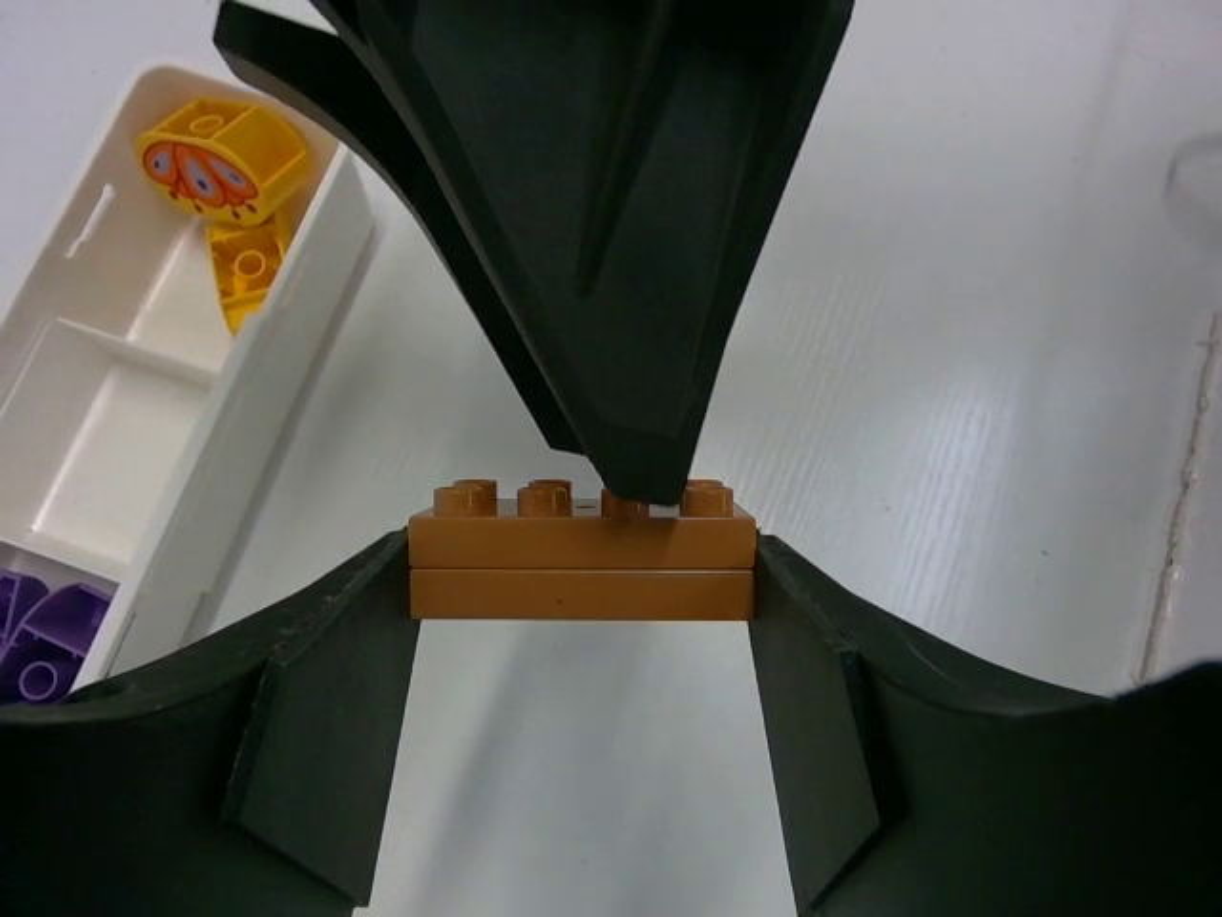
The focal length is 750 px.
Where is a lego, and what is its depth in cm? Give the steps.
Pixel: (226, 161)
Endpoints: (179, 111), (277, 209)
Span in the image = √((277 − 179)² + (209 − 111)²) = 139 px
True span ≈ 5.7 cm
Distance from the camera = focal length × true span ÷ span in the image = 750 × 5.7 ÷ 139 = 30.8 cm
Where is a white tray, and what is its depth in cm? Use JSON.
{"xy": [142, 419], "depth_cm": 33.0}
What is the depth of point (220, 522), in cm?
30.4
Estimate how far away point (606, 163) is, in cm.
10.7
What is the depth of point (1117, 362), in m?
0.345
